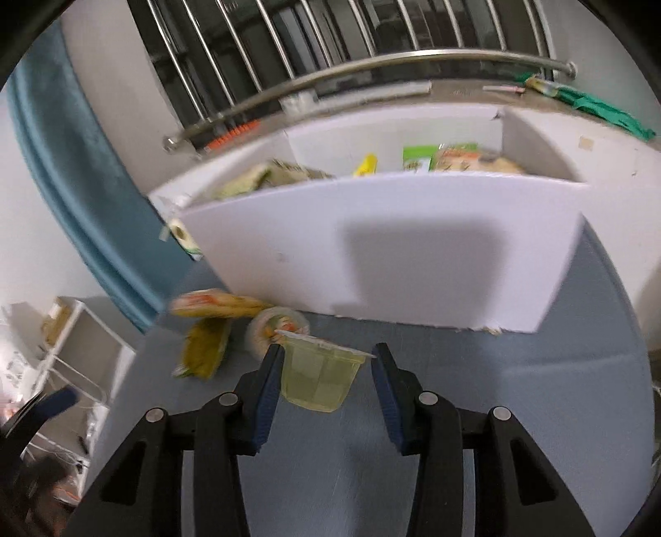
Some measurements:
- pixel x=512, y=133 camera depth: 155 millimetres.
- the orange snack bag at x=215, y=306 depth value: 178 millimetres.
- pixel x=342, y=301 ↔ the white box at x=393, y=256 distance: 64 millimetres.
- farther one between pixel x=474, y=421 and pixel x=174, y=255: Pixel x=174, y=255.
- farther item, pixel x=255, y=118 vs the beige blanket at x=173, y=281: No beige blanket in this image.
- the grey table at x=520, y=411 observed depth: 110 millimetres.
